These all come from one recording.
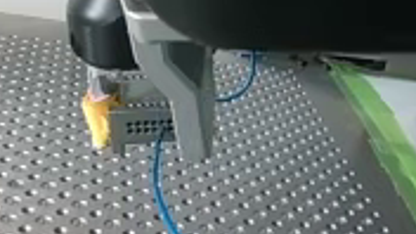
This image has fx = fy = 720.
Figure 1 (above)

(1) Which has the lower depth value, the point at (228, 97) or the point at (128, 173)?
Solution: the point at (128, 173)
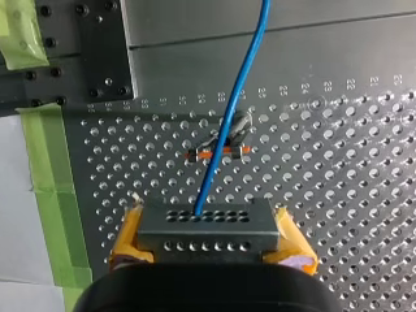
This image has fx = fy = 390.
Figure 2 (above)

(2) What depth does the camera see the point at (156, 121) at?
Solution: 15.9 inches
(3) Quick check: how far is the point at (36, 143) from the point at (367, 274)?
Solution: 14.9 inches
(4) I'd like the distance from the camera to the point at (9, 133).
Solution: 17.3 inches
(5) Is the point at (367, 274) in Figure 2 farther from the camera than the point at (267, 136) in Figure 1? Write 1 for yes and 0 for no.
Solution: 0
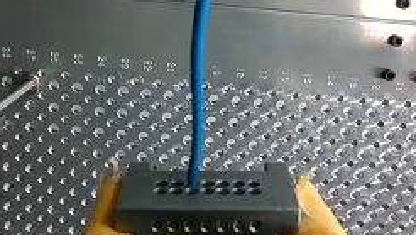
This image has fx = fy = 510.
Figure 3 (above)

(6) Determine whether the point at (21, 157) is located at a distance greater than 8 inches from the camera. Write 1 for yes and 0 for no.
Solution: 1
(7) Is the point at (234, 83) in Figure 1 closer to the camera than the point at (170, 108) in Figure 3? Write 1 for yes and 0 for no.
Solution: 0
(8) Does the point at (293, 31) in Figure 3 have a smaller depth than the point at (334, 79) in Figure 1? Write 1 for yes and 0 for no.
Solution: 1
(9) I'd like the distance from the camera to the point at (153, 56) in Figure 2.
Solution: 15.4 inches
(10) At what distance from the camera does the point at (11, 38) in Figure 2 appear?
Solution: 16.1 inches
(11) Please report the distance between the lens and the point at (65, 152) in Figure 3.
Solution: 18.1 inches
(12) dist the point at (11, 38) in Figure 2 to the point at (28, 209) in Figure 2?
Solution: 7.5 inches
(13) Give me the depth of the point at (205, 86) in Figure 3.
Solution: 17.6 inches
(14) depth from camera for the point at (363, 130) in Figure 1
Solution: 25.9 inches
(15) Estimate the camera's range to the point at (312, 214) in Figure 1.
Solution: 20.0 inches
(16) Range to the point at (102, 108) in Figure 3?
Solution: 17.7 inches
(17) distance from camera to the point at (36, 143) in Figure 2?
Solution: 17.1 inches
